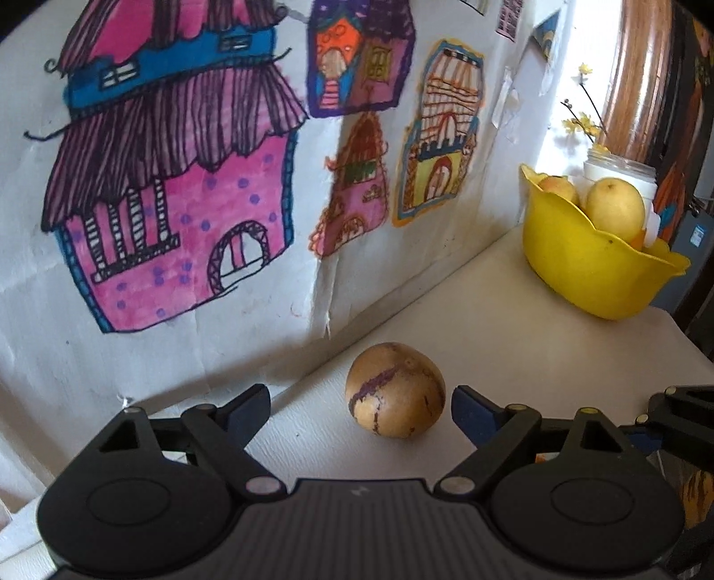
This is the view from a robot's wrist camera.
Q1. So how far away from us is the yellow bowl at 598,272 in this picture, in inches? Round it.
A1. I'd estimate 9 inches.

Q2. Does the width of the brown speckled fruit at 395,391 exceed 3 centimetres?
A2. yes

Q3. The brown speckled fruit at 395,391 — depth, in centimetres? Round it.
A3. The camera is 14 centimetres from the brown speckled fruit at 395,391.

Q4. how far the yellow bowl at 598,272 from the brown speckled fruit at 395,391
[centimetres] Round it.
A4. approx 23 centimetres

